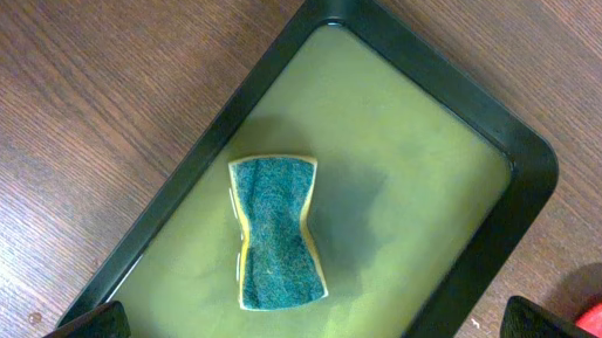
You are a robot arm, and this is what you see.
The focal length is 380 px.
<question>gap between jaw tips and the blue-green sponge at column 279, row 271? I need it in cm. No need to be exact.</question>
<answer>13</answer>
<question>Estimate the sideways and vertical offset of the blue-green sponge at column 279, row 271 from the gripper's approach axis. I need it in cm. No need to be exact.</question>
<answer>left: 2; down: 7</answer>
